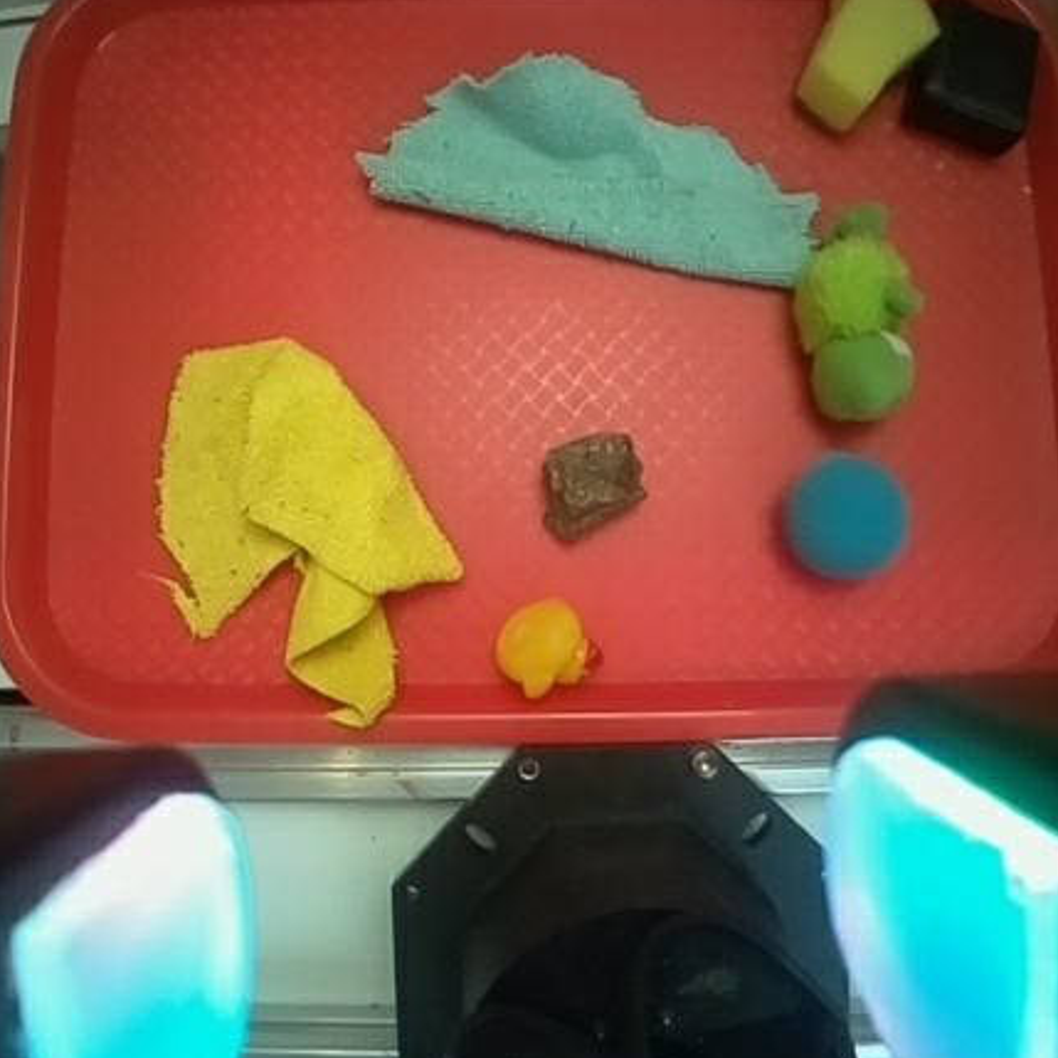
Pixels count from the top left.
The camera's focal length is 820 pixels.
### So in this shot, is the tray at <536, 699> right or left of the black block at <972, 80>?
left

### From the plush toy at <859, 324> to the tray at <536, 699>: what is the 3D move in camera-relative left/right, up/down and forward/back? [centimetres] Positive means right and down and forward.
-10.9, 12.8, 1.1

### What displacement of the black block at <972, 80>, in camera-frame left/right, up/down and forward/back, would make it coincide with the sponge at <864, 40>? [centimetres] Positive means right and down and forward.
-4.2, -1.3, -0.1

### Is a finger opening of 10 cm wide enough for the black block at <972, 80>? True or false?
true

